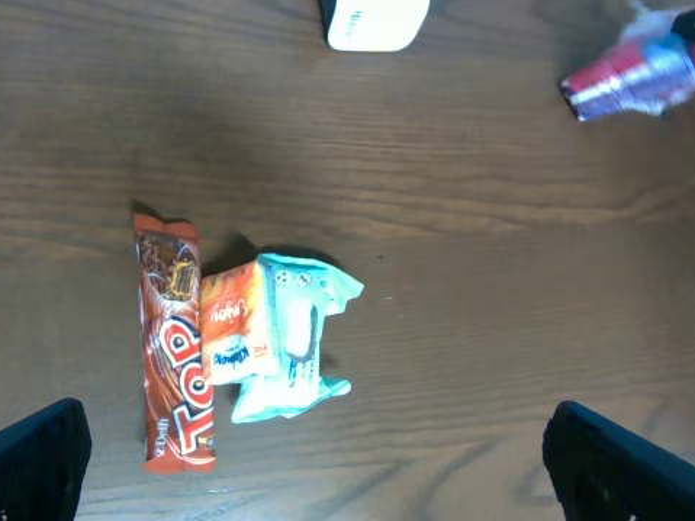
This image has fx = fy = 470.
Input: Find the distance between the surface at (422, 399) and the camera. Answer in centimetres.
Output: The surface at (422, 399) has a depth from the camera of 38.8 cm.
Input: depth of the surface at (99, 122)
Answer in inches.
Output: Seen from the camera, the surface at (99, 122) lies at a depth of 14.0 in.
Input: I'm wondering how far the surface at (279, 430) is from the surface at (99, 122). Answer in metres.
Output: In the real scene, the surface at (99, 122) and the surface at (279, 430) are separated by 0.275 m, point to point.
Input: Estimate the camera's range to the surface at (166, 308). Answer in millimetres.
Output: The distance from the camera to the surface at (166, 308) is 317 mm.
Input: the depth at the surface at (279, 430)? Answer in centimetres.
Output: The distance from the camera to the surface at (279, 430) is 34.5 cm.
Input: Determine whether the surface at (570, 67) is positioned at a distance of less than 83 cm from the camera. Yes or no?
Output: yes
